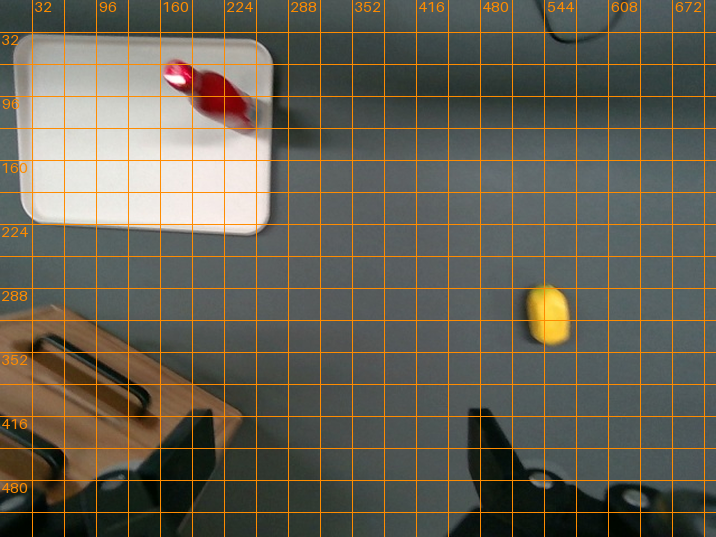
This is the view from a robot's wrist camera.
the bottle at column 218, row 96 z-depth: 48 cm
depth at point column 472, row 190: 60 cm
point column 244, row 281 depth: 64 cm
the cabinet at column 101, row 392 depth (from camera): 53 cm
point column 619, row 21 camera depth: 56 cm
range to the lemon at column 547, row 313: 57 cm
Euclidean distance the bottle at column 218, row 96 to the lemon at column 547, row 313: 48 cm
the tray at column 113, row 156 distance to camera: 63 cm
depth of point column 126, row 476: 10 cm
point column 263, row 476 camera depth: 67 cm
